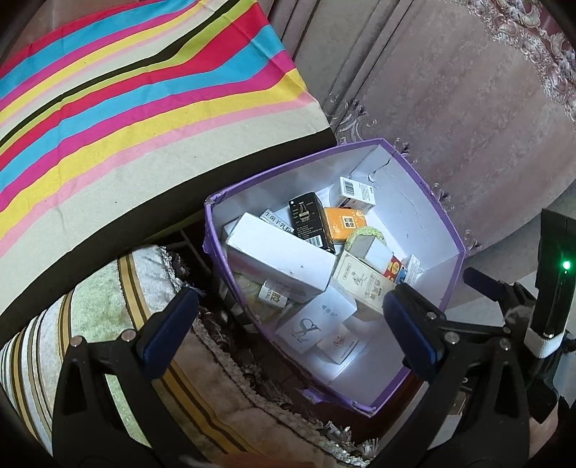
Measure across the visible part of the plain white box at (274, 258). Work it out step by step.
True size ≈ 8.7 cm
Edges: (229, 236), (327, 284)
Size in pixels = √((327 − 229)² + (284 − 236)²) = 109 px
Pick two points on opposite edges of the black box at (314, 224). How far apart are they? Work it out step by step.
True size ≈ 4.4 cm
Edges: (294, 230), (327, 221)
Size in pixels = √((327 − 294)² + (230 − 221)²) = 34 px
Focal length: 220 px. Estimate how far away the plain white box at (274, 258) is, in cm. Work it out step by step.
Distance = focal length × true size ÷ size in pixels = 220 × 8.7 ÷ 109 = 17.6 cm
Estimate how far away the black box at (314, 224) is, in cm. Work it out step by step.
Distance = focal length × true size ÷ size in pixels = 220 × 4.4 ÷ 34 = 28.5 cm
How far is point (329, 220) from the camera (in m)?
0.32
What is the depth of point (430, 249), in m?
0.34
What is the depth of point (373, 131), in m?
0.85
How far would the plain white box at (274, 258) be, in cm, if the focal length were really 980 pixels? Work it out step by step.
Distance = focal length × true size ÷ size in pixels = 980 × 8.7 ÷ 109 = 78.2 cm
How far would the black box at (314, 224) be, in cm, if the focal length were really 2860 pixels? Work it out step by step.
Distance = focal length × true size ÷ size in pixels = 2860 × 4.4 ÷ 34 = 370.1 cm
